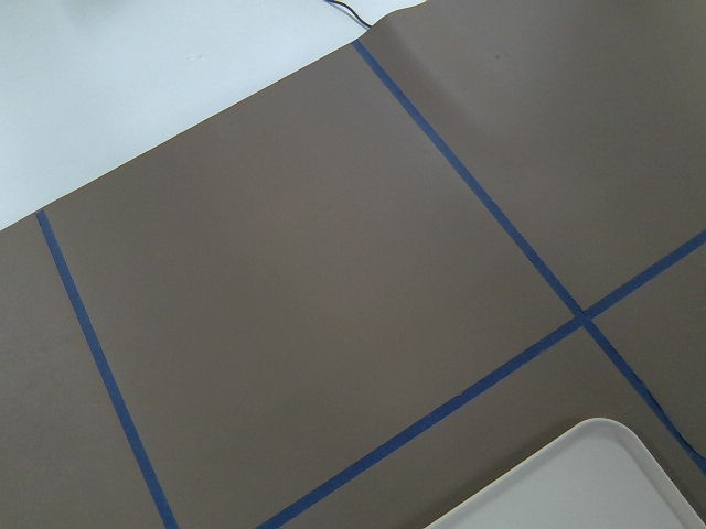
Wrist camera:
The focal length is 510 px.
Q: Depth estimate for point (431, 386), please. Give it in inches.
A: I'd estimate 18.0 inches.
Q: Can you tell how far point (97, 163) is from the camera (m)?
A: Close to 0.687 meters.
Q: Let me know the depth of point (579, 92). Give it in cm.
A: It's roughly 55.4 centimeters from the lens.
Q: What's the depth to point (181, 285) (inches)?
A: It's about 20.0 inches away.
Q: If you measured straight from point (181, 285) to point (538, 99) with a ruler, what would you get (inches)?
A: Estimated: 16.7 inches.
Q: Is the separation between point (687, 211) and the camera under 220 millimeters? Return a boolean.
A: false
